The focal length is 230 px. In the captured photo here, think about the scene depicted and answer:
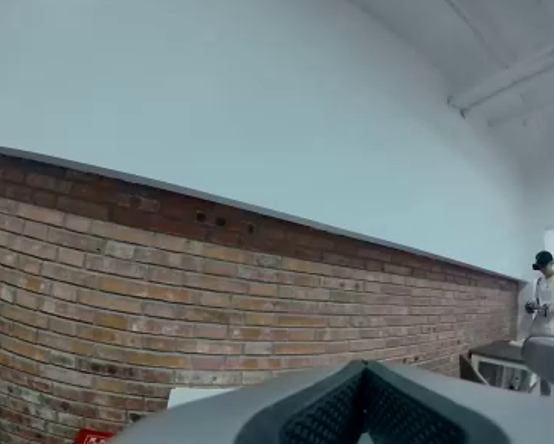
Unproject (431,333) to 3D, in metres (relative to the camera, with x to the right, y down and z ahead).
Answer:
(0.929, 0.712, 1.115)

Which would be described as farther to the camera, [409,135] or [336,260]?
[409,135]

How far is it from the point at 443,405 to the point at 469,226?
1.747 metres

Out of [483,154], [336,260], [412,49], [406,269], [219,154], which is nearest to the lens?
[219,154]

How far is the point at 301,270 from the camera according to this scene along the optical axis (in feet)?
3.221

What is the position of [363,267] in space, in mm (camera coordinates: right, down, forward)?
(424, 228, 1075)

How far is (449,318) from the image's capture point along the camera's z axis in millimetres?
1190

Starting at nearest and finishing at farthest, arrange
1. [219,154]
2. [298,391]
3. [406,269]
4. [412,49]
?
[298,391]
[219,154]
[406,269]
[412,49]

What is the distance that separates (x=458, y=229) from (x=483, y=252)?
40.4 centimetres

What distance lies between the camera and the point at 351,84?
107.9 cm

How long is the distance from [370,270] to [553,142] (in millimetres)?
3663

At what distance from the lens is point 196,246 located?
35.22 inches

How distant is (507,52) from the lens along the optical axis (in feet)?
3.530

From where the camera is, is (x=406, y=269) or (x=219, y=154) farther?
(x=406, y=269)

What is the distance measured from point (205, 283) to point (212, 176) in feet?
1.244

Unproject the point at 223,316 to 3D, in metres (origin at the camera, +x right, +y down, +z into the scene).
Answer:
(-0.214, 0.346, 0.860)

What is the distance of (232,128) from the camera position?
84.9cm

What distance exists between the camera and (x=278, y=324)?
904 mm

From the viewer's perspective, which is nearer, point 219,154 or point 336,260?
point 219,154

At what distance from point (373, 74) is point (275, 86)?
66.2 cm

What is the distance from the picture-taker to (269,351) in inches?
34.18

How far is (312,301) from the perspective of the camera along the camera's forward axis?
96.4cm

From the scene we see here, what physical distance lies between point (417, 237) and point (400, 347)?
64.0 cm
